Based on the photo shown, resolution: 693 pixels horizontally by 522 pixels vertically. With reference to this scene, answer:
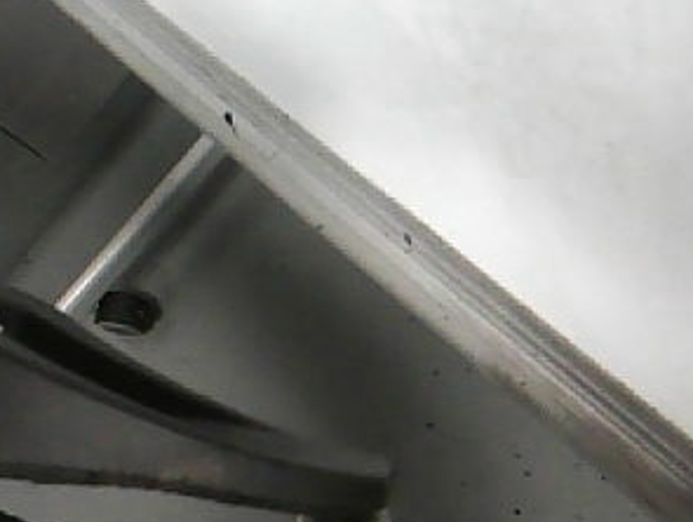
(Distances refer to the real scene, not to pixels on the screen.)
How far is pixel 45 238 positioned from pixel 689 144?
1207 millimetres

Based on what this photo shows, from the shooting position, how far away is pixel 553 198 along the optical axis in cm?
22.8

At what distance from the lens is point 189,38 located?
0.997 feet

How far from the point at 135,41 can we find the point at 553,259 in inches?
5.64

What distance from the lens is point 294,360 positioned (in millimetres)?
1257

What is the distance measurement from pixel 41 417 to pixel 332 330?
1.097m

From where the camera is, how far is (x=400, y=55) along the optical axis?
0.811 feet

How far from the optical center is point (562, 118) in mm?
220

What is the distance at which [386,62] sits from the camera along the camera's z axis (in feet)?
0.826

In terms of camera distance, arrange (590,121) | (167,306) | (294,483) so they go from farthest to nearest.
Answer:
(167,306) → (590,121) → (294,483)

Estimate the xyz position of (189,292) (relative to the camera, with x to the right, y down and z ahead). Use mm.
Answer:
(-183, 37, 1338)

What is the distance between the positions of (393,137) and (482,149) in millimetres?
27

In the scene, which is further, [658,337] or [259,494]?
[658,337]

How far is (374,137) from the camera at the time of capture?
0.263 m

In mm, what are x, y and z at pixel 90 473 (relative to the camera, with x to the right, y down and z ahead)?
(-34, 29, 154)

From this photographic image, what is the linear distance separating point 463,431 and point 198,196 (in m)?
0.446

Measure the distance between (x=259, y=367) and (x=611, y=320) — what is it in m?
1.058

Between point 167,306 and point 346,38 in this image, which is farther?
point 167,306

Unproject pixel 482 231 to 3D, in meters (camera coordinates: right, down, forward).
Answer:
(0.029, -0.006, 0.246)

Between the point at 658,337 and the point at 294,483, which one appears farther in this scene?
the point at 658,337

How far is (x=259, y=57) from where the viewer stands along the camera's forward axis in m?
0.285

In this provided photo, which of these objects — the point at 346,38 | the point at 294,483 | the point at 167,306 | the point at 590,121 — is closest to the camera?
the point at 294,483

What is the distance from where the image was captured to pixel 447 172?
0.814ft
